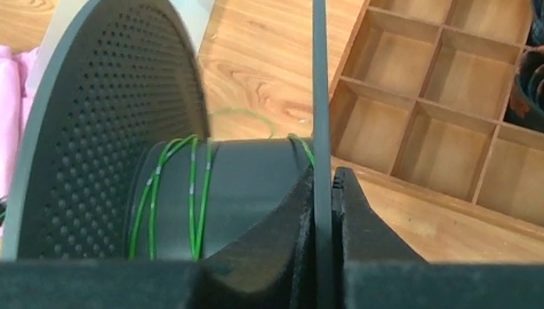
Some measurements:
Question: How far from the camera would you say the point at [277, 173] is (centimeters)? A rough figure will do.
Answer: About 16 cm.

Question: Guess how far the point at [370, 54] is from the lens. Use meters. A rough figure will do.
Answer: About 0.55 m.

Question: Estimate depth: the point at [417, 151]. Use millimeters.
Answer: About 506 mm.

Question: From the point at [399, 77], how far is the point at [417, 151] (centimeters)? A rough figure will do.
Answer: About 9 cm.

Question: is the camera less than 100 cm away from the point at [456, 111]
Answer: Yes.

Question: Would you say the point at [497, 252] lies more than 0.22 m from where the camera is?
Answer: Yes.

